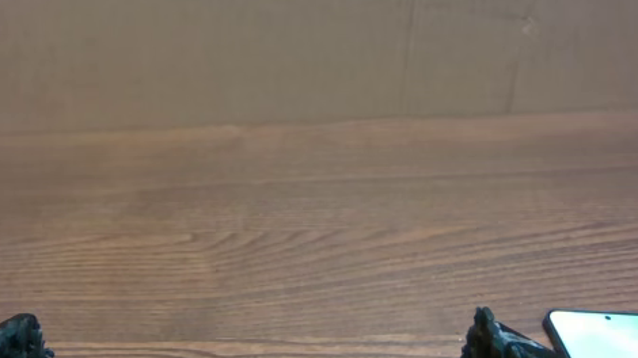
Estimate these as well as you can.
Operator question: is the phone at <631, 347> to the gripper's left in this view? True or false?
False
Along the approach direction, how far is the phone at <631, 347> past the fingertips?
125 millimetres
